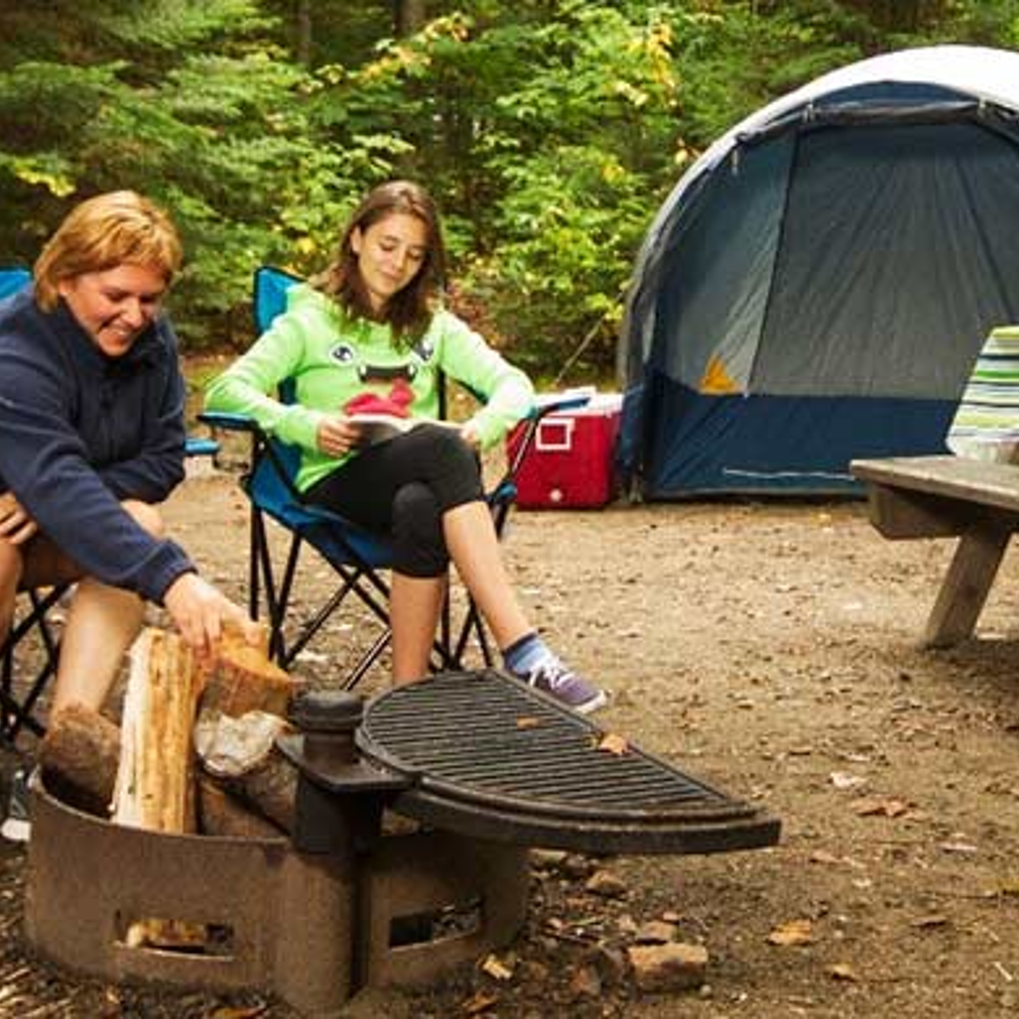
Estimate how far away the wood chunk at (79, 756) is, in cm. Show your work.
Opposite edges: (85, 711), (85, 811)
True span ≈ 12.0 cm
Apparent span = 811 − 711 = 100 px
Focal length ≈ 2140 px
Distance = focal length × true span ÷ apparent span = 2140 × 12.0 ÷ 100 = 256.8 cm
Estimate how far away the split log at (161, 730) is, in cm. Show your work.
Opposite edges: (160, 628), (151, 831)
True span ≈ 23.5 cm
Apparent span = √((160 − 151)² + (831 − 628)²) = 203 px
Distance = focal length × true span ÷ apparent span = 2140 × 23.5 ÷ 203 = 247.7 cm
